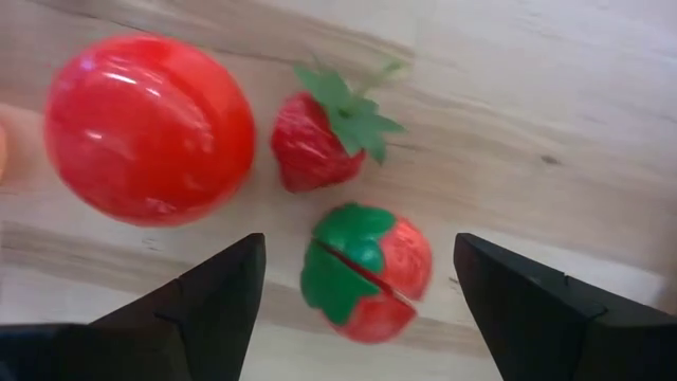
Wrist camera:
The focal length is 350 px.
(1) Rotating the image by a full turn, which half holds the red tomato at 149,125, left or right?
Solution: left
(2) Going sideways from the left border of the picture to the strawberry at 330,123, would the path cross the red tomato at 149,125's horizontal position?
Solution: yes
